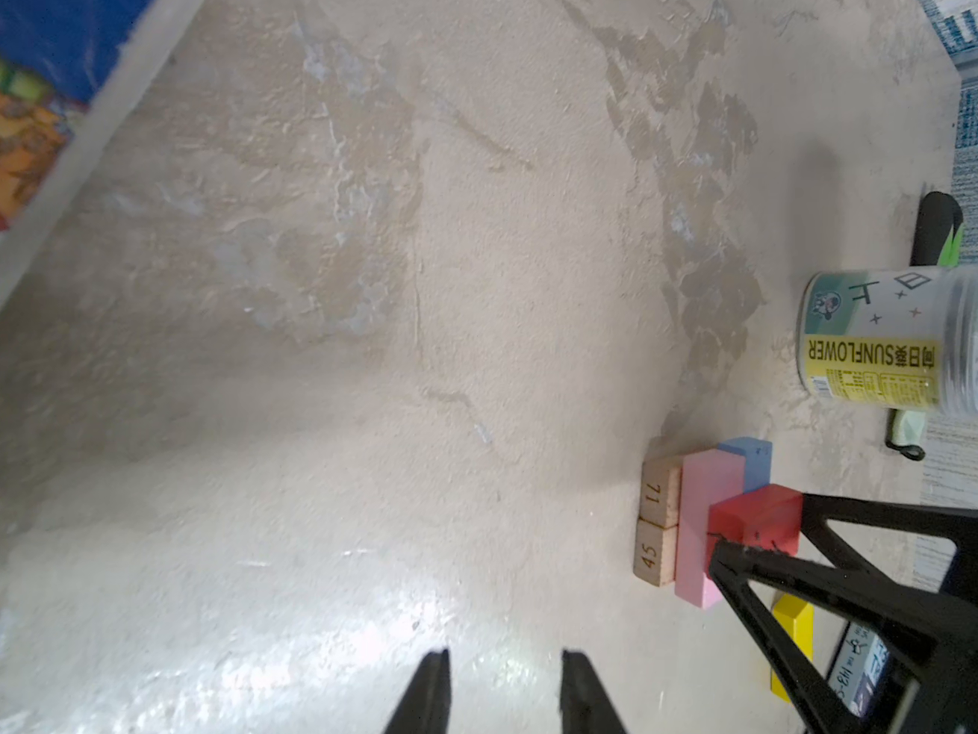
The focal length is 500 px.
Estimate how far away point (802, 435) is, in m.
0.349
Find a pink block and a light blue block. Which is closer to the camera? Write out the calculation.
Pink block: at (711, 480), depth ≈ 21.6 cm
Light blue block: at (756, 452), depth ≈ 24.1 cm
Comparison: 21.6 < 24.1
Closer: pink block
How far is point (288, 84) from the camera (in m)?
0.127
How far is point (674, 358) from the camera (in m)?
0.243
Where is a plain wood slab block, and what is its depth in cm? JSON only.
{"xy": [652, 539], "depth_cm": 22.7}
